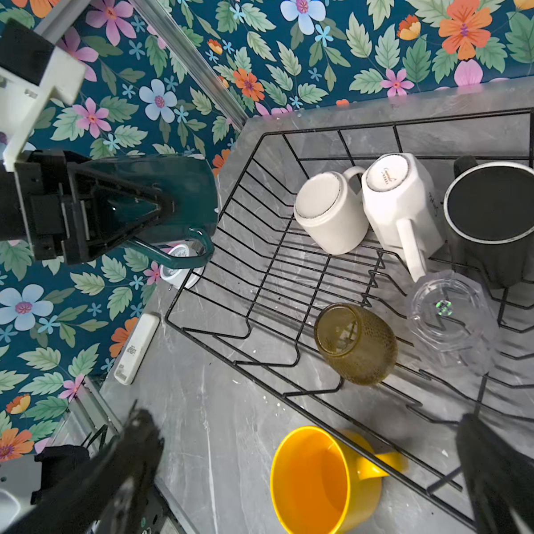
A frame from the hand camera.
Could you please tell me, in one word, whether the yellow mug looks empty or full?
Empty

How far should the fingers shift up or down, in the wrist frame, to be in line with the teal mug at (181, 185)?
Up 2.1 cm

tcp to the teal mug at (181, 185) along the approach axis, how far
~20.7 cm

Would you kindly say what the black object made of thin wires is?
A wire dish rack

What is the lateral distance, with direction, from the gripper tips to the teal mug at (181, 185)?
Left 10.8 cm

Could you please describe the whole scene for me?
Several cups and mugs sit in and around a black wire rack on a grey surface. At the left, a robot gripper is holding a dark teal mug. Behind it all is a dark blue background with a colourful pattern of flowers and leaves.

